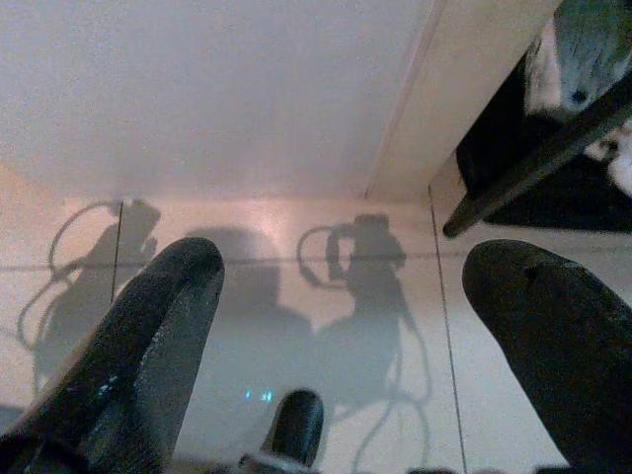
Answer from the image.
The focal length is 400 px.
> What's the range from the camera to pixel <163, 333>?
2.6 inches
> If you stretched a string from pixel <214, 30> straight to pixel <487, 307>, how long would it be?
13.6 inches
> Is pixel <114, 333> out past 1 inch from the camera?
Yes
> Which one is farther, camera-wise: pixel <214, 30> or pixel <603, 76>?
Pixel <603, 76>
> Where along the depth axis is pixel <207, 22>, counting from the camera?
13.4 inches
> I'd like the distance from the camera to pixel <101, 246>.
27.7 inches
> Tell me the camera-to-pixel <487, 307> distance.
3.8 inches
